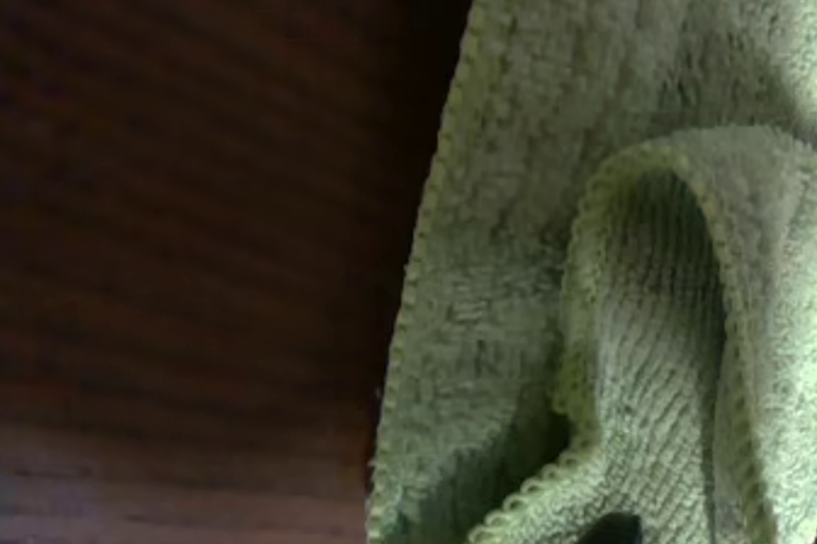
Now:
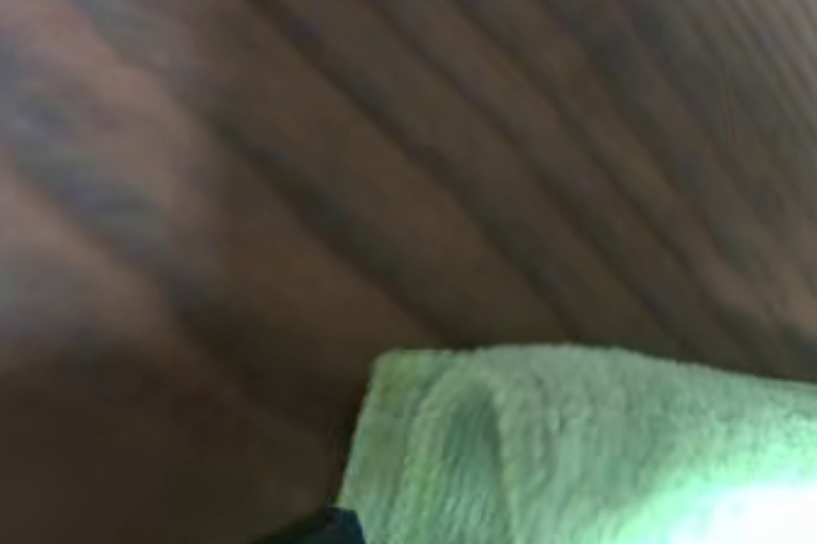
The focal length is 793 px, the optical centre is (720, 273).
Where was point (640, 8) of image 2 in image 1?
out of view
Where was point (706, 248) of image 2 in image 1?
out of view
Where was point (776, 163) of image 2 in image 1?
out of view
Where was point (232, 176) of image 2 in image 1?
out of view
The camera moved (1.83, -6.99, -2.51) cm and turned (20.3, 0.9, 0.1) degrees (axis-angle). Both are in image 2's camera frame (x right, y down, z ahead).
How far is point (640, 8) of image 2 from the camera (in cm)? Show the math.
Match in image 1: out of view, so can't triangulate
Depth by eye ≈ 13.7 cm
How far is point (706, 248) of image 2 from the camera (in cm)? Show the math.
Match in image 1: out of view, so can't triangulate
Depth by eye ≈ 15.4 cm
